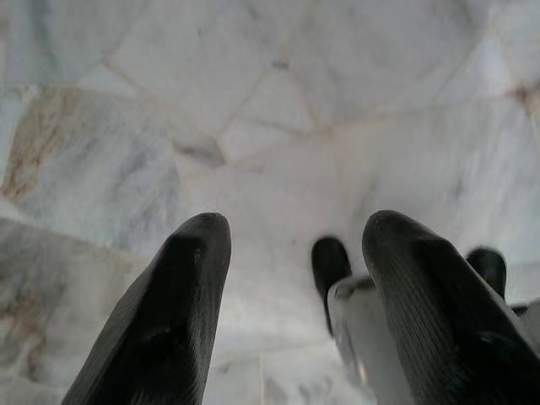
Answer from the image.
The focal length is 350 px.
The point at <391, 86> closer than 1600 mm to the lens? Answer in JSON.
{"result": true}
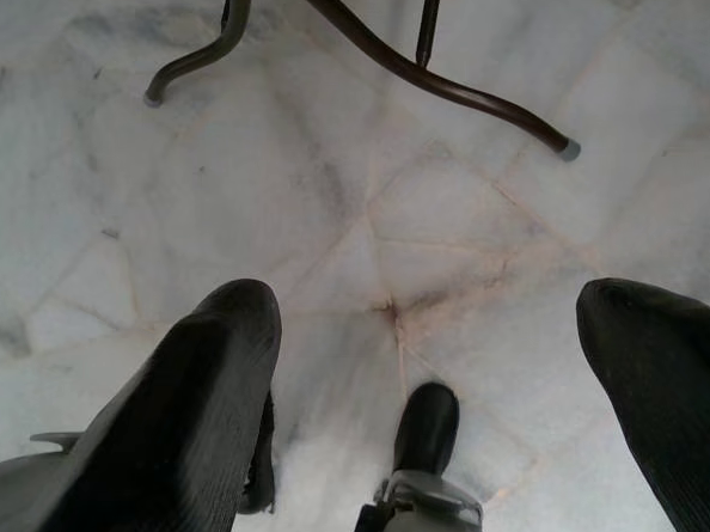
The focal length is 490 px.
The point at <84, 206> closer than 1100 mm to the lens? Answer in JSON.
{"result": true}
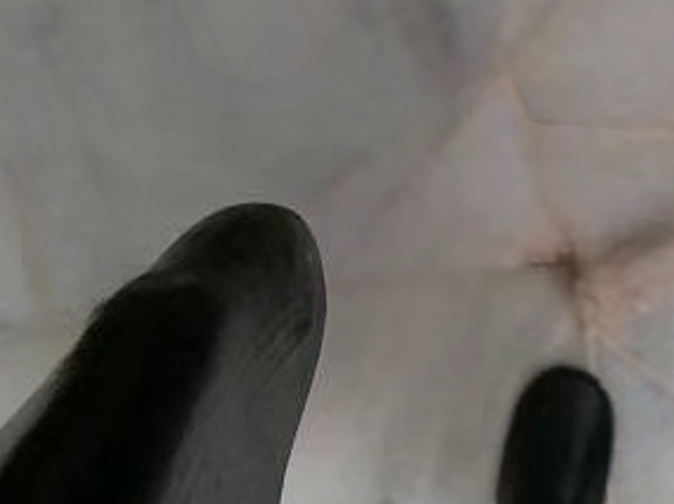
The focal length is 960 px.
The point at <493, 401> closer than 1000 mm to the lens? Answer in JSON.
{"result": true}
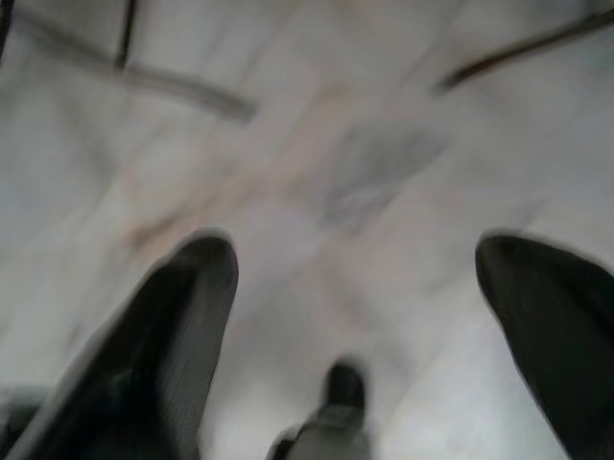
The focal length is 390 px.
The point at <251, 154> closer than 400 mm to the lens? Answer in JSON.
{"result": false}
